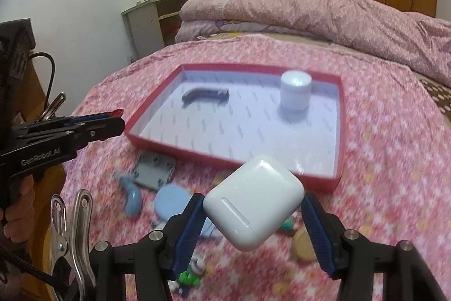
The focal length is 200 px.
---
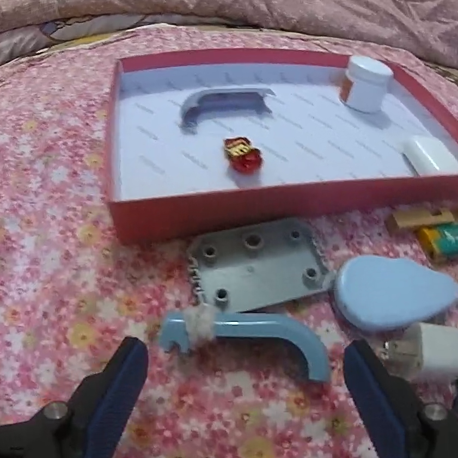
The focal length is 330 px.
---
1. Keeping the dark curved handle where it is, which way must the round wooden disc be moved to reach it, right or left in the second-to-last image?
Left
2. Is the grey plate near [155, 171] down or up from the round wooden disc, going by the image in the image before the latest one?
Up
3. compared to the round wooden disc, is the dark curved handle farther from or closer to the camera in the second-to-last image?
Farther
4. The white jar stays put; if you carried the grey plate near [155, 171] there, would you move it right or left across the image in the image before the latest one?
Right
